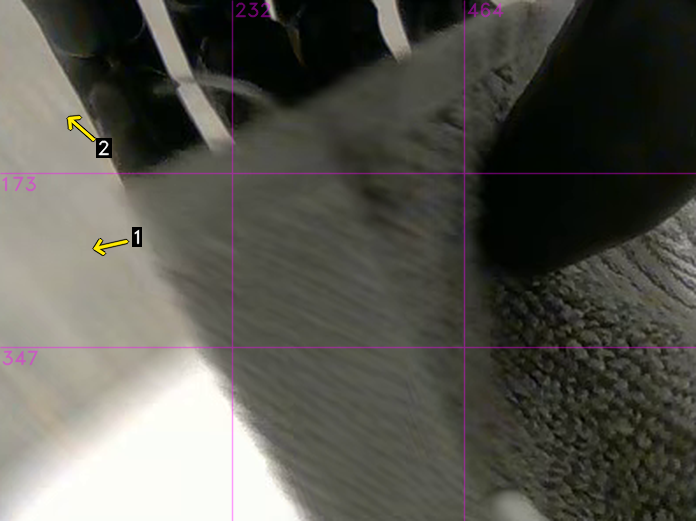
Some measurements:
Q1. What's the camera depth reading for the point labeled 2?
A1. 51.5 centimeters

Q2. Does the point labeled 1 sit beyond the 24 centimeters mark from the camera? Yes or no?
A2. Yes

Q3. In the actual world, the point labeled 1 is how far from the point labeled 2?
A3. 9.9 centimeters

